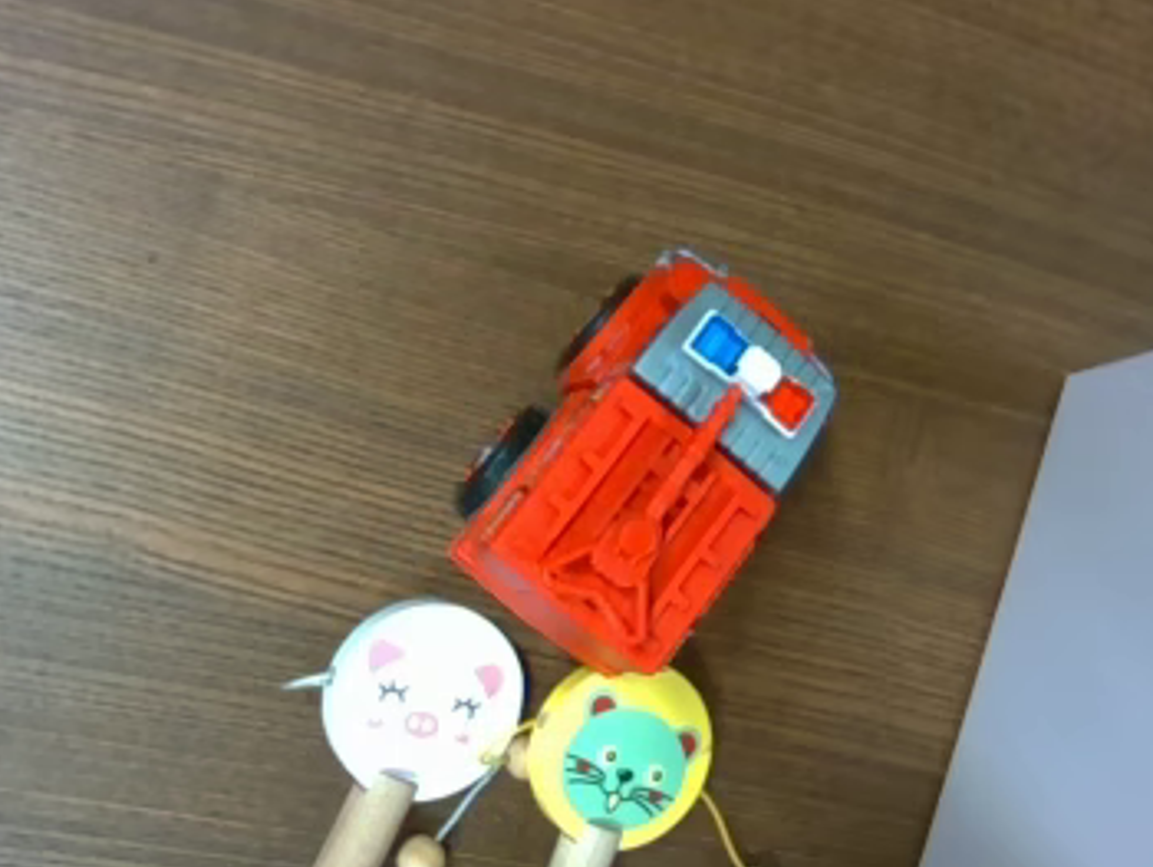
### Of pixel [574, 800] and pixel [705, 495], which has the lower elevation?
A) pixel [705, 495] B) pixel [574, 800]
B)

